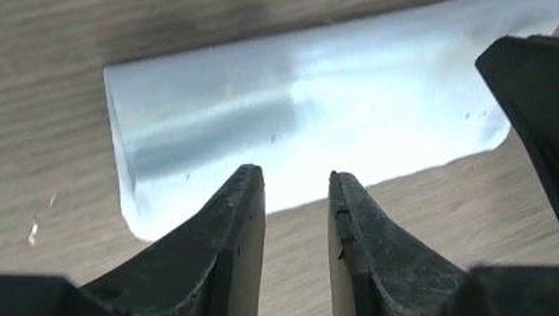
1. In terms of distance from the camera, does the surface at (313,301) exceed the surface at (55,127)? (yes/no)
yes
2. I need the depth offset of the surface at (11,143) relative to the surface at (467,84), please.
Something like -1.6 in.
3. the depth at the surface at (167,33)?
6.1 in or so.
